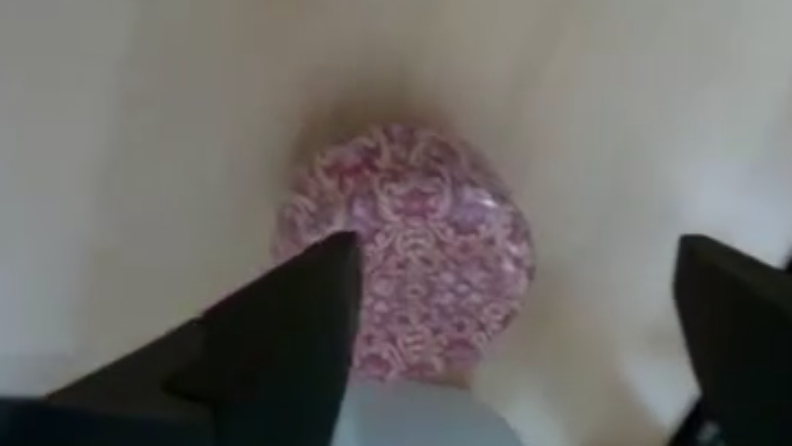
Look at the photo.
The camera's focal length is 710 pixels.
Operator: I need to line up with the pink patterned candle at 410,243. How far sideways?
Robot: 19mm to the left, more or less.
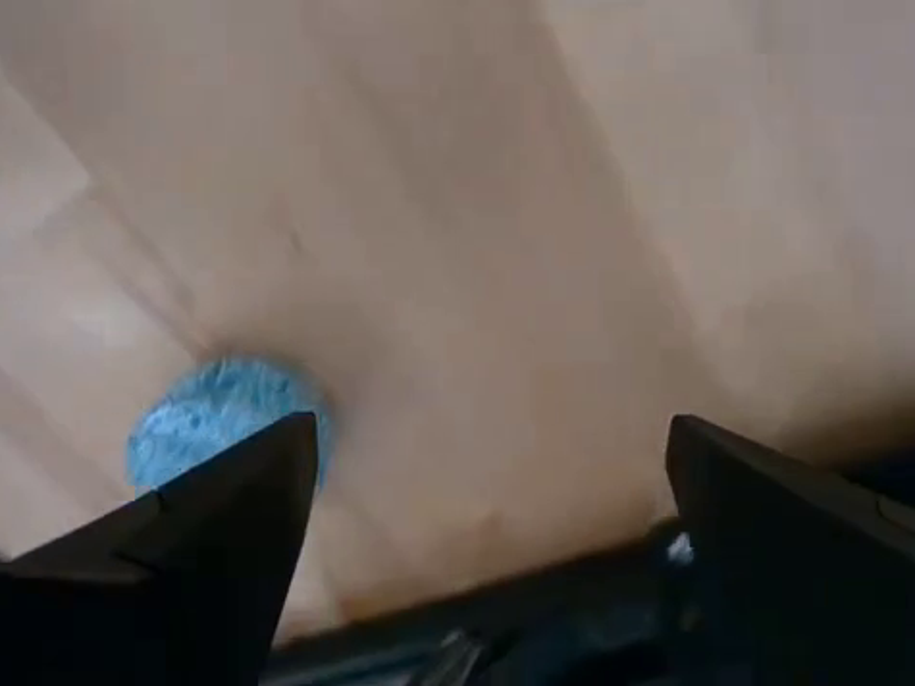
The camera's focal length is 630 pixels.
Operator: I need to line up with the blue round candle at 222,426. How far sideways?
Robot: 75mm to the left, more or less.
